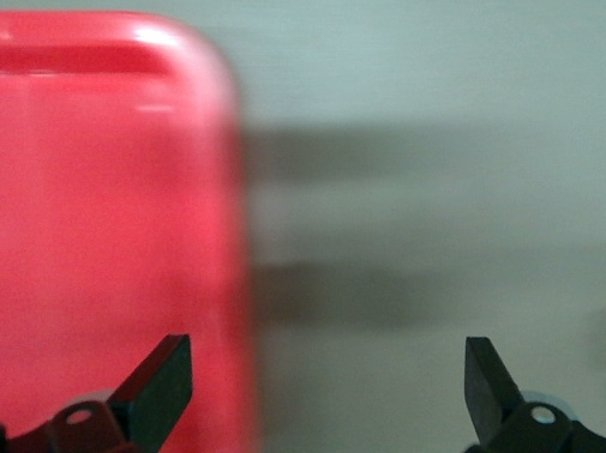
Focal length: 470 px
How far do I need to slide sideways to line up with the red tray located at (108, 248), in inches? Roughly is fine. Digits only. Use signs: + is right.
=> -5
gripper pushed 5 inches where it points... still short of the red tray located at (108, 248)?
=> No
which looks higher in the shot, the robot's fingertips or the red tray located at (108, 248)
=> The red tray located at (108, 248)
